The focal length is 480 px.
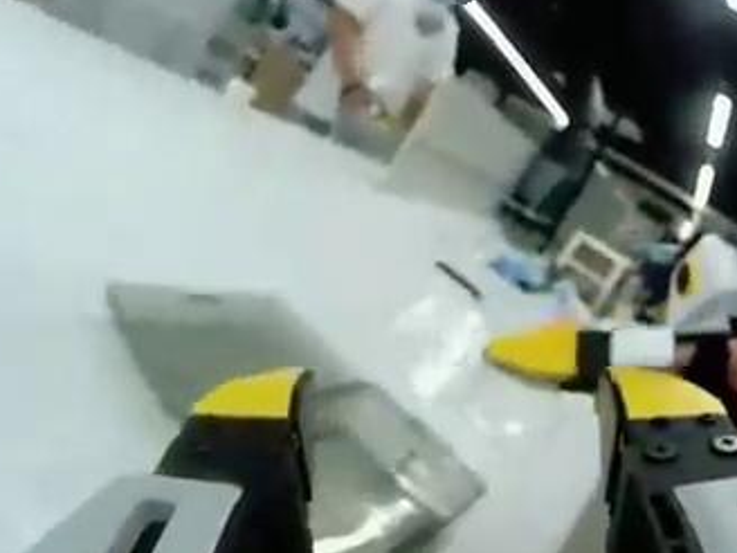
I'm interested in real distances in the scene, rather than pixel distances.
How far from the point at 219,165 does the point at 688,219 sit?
592.0 centimetres

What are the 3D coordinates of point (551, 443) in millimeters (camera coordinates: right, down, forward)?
(193, 197, 489)

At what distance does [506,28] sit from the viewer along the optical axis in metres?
4.580

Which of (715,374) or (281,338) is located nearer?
(715,374)

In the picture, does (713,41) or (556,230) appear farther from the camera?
(713,41)

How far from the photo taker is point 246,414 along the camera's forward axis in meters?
0.096

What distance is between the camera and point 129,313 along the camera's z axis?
11.33 inches

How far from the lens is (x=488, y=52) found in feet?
15.611

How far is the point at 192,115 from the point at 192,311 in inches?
25.56

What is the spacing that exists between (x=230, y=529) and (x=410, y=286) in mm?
670

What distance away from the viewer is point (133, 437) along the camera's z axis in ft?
0.796

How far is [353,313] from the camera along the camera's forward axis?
21.67 inches

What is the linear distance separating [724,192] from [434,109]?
18.357 ft

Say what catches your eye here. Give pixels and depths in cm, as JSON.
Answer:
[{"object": "grey metal guide fixture", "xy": [353, 468], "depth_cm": 32.4}]

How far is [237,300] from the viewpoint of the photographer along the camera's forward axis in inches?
15.10

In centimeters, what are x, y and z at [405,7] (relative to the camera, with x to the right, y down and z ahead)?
(11.3, -97.9, 155.7)

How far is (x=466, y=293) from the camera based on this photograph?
2.797ft
